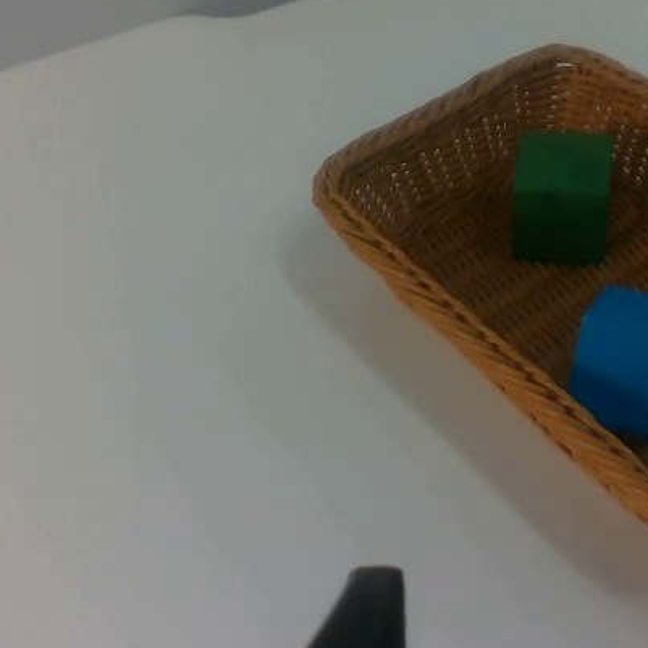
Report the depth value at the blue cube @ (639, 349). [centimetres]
About 42.1 cm.
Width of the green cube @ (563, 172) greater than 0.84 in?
Yes.
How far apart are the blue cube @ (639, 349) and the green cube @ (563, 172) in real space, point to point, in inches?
About 5.0 in.
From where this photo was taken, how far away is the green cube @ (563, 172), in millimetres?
About 506 mm.
